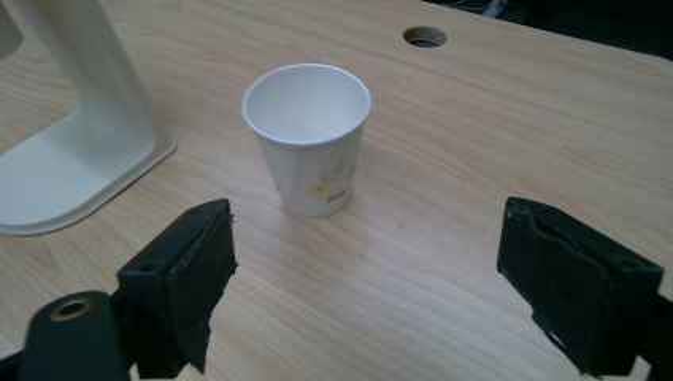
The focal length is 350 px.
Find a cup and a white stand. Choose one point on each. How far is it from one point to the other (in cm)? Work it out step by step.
Cup: pixel (307, 102), depth ≈ 22.4 cm
White stand: pixel (75, 164), depth ≈ 26.0 cm
Difference in the image plane ≈ 18.3 cm
Depth difference = 26.0 − 22.4 = 3.6 cm
Total distance = √(difference in the image plane² + depth difference²) = √(18.3² + 3.6²) = 18.7 cm
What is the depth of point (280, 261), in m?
0.219
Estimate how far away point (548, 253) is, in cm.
7.6
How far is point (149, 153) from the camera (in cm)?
26.4
